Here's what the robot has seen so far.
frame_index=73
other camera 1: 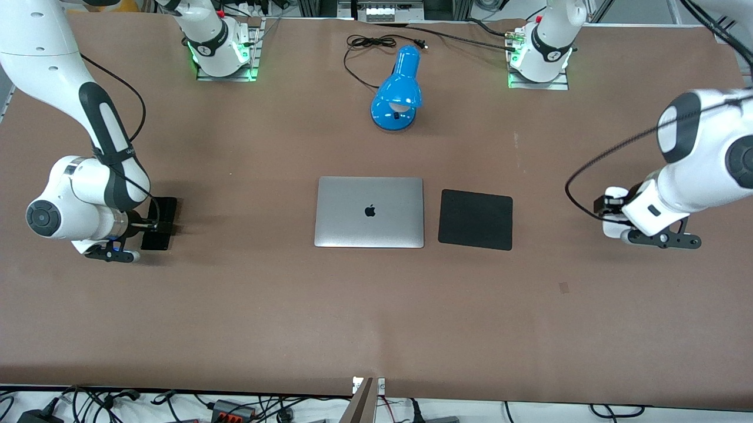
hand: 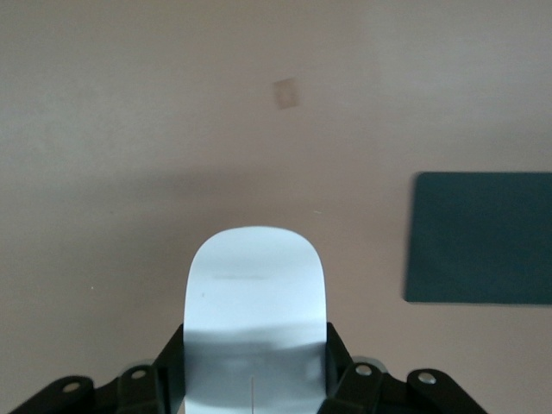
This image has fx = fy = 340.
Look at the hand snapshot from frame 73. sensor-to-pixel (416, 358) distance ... 42.9 centimeters
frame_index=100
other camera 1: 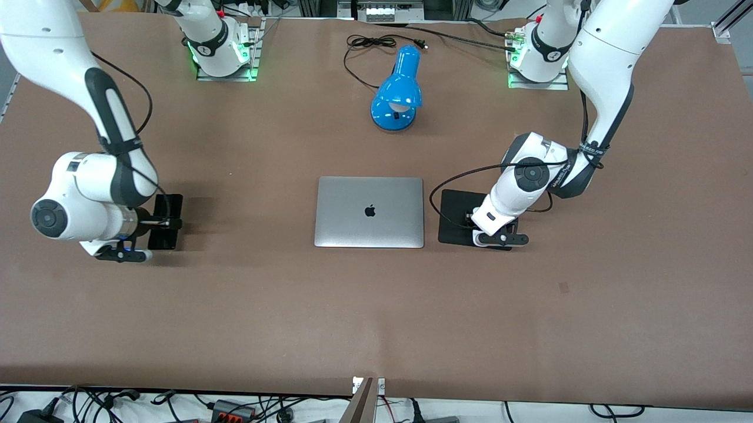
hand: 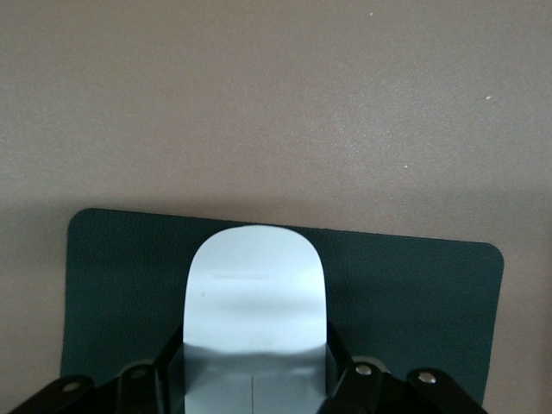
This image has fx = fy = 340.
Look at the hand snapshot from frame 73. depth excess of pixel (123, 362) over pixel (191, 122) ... 8.3 centimeters
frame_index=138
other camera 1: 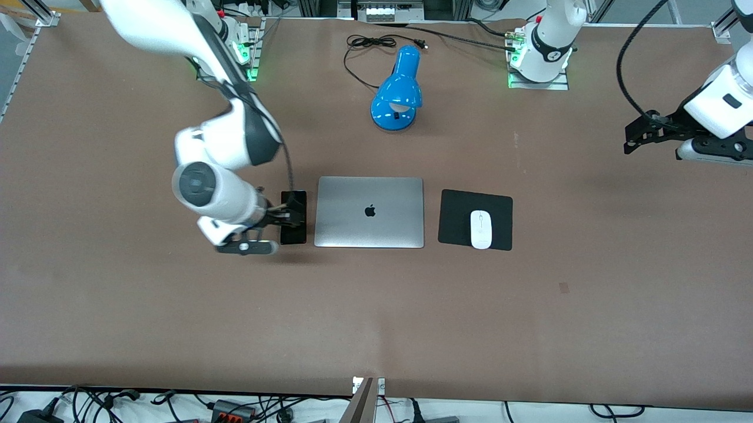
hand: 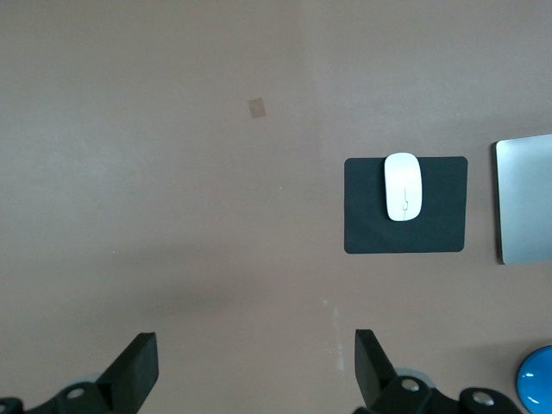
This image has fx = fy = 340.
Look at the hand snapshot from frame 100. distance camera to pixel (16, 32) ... 14.5 centimeters
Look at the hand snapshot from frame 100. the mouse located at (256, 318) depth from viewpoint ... 14.0 centimeters
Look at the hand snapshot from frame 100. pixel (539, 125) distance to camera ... 15.9 centimeters
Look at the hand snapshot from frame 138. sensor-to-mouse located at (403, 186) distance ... 54.2 centimeters
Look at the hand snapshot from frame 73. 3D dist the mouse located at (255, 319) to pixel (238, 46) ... 30.9 centimeters
